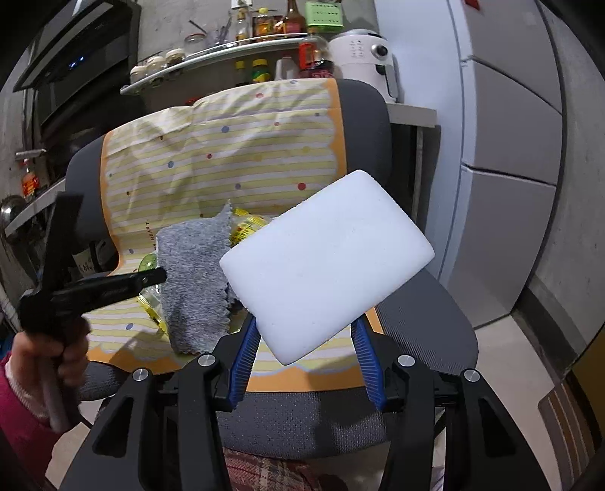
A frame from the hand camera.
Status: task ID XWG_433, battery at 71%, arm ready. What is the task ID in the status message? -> XWG_433
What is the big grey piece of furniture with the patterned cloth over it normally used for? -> Sitting on
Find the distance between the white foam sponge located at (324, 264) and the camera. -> 117 mm
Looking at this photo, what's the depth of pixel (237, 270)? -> 121 mm
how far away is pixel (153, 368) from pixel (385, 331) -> 285 mm
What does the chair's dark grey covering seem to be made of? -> Woven fabric
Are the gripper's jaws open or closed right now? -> Open, but holding something
